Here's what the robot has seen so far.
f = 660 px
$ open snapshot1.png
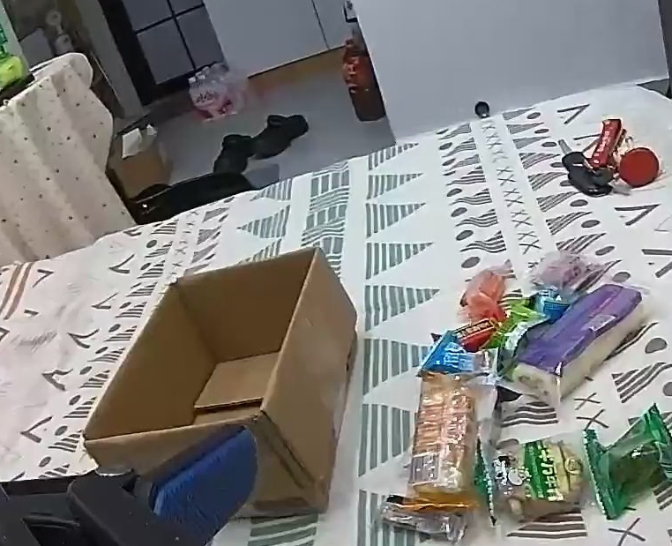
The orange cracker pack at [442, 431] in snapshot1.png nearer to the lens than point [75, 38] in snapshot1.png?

yes

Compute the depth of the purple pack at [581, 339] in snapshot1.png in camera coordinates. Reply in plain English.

Around 42.9 centimeters.

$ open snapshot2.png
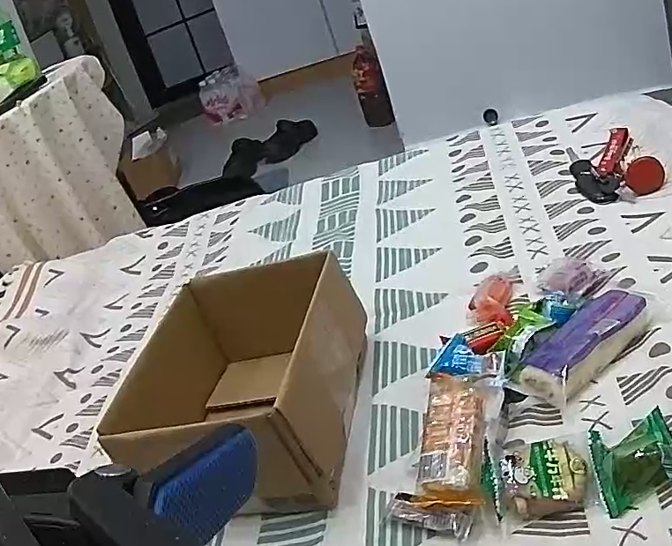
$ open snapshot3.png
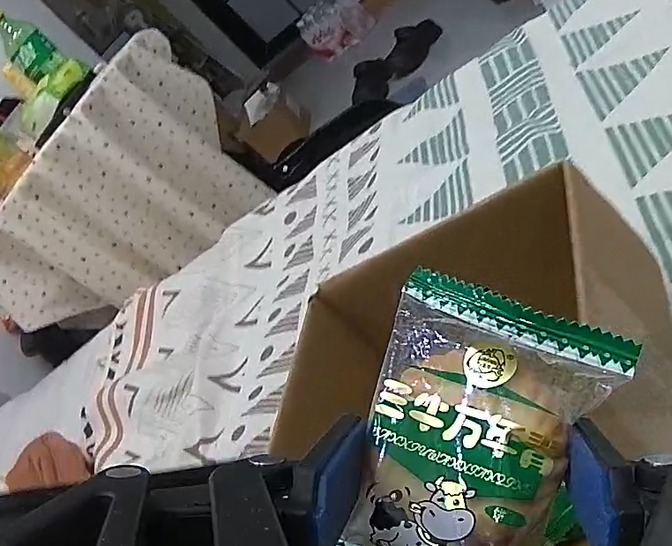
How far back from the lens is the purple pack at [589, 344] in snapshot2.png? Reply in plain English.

Its depth is about 43.7 centimeters.

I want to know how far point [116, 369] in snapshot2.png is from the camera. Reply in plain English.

70.0 centimeters from the camera.

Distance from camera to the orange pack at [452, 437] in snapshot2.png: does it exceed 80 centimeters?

no

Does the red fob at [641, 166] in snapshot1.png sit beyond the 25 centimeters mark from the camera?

yes

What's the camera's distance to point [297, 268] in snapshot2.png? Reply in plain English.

I'd say 55.8 centimeters.

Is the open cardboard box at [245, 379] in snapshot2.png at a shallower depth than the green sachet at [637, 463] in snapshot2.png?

no

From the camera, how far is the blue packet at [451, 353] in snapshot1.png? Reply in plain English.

I'd estimate 46.6 centimeters.

